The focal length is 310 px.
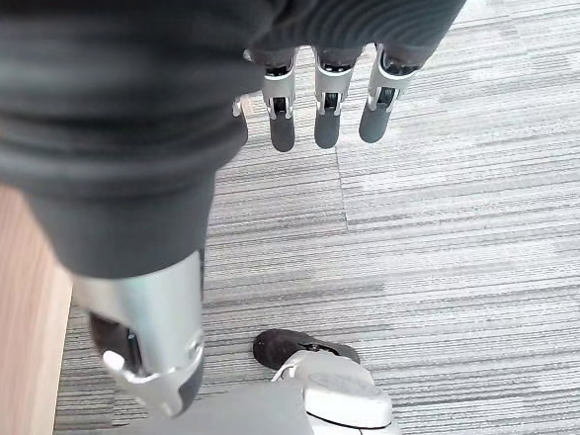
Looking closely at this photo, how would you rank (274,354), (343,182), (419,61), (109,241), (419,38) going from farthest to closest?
(343,182) > (274,354) > (419,61) > (419,38) > (109,241)

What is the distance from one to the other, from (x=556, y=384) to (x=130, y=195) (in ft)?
2.172

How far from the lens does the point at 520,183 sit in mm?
581

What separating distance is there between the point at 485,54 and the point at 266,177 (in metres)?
0.508

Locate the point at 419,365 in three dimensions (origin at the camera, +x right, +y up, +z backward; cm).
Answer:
(20.0, -23.1, -49.8)

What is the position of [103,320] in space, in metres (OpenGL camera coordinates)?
(-0.043, -0.024, -0.068)

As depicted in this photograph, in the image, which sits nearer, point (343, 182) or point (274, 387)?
point (274, 387)

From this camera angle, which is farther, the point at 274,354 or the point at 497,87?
the point at 497,87

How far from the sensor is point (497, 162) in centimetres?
59.6

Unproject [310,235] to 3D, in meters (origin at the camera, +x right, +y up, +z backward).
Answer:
(0.037, -0.034, -0.572)

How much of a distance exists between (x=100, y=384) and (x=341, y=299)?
0.424m

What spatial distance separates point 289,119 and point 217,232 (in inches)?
17.33

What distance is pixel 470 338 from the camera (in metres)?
0.508

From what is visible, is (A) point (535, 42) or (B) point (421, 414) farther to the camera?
(A) point (535, 42)

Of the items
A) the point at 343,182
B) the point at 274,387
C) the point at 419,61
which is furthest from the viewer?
the point at 343,182

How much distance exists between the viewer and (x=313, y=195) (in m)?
0.600

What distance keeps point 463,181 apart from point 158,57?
635 mm

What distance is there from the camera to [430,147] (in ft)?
2.025

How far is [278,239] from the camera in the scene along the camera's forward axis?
0.573 meters

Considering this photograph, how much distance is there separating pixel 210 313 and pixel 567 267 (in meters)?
0.589

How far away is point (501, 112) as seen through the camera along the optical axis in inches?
24.79

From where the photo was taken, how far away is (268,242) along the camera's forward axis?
1.875 ft

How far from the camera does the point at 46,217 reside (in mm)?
57
